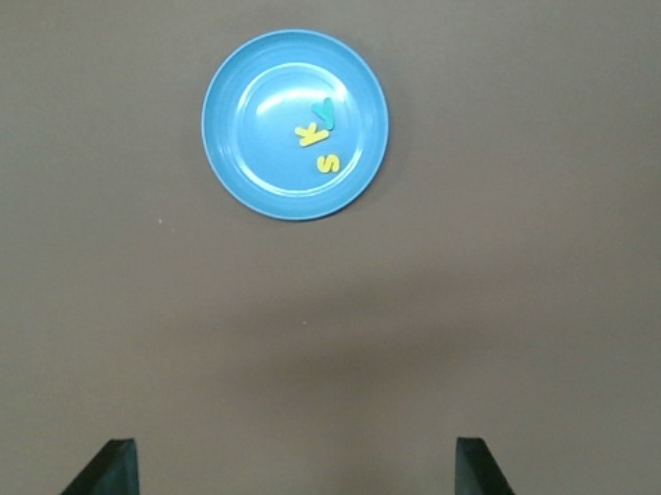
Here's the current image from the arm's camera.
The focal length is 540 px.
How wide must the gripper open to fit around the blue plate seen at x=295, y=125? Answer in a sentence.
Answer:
The blue plate seen at x=295, y=125 measures 19.6 centimetres across.
